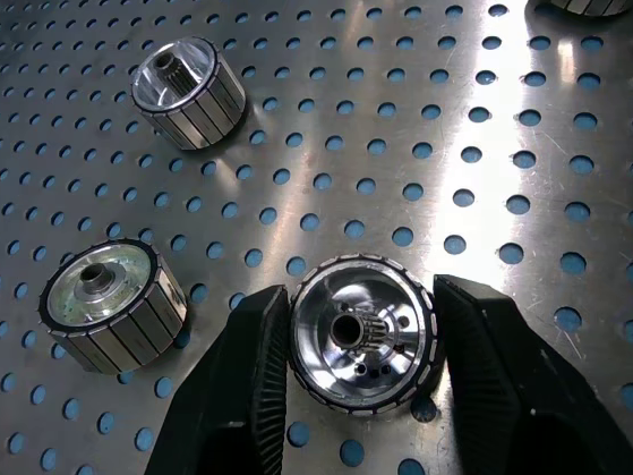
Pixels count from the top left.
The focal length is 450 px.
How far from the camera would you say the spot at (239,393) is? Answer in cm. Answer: 7.1 centimeters from the camera.
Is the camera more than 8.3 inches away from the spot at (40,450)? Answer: No.
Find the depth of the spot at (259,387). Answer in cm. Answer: I'd say 7.6 centimeters.
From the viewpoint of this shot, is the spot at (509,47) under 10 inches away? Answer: Yes.
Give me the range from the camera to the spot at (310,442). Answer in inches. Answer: 4.6 inches or so.
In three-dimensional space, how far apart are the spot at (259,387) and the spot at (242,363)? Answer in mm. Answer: About 6 millimeters, straight-line.
